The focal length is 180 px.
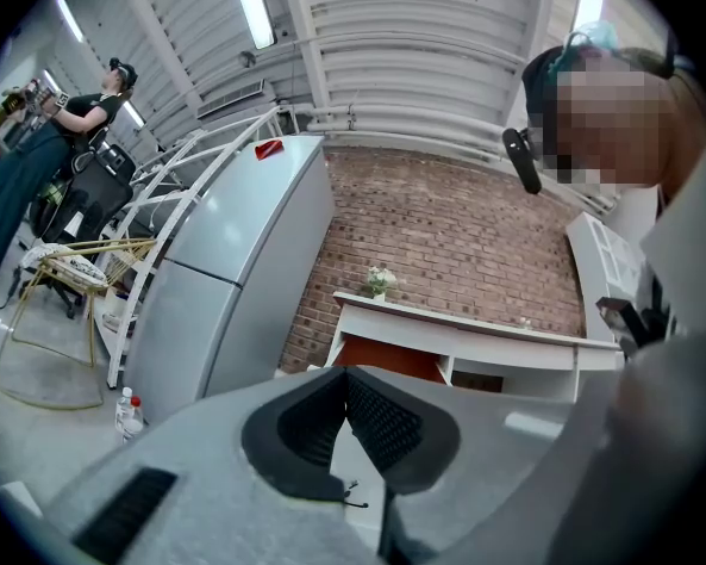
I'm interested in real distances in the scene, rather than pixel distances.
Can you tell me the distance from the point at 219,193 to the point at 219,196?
23mm

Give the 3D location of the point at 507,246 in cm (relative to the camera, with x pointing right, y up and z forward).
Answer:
(118.7, 27.0, 112.9)

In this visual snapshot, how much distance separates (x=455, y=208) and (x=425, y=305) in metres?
0.871

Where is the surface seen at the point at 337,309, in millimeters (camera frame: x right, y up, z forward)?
(-93, -163, 1078)

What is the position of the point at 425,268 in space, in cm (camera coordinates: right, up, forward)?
(47.1, 8.8, 112.4)

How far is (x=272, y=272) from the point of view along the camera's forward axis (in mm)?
698

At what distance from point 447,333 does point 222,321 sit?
660 mm

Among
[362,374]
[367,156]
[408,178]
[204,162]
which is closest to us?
[362,374]

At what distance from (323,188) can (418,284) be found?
0.818m

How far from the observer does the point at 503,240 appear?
3.768ft

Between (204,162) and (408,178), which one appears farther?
(408,178)

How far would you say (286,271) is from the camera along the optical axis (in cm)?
81.3

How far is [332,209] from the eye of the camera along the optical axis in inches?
47.98

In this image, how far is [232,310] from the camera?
1.713ft

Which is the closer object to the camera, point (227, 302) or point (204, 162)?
point (227, 302)

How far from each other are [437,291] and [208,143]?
2.346 meters

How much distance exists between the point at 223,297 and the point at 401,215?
4.116 ft

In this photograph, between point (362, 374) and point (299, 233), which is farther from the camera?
point (299, 233)

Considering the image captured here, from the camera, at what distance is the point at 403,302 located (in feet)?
3.480

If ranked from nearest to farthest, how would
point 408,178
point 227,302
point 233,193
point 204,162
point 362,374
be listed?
point 362,374 < point 227,302 < point 233,193 < point 204,162 < point 408,178

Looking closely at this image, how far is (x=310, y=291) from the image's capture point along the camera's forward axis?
1135 mm

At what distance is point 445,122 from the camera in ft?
4.088

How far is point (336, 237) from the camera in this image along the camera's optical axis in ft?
4.158
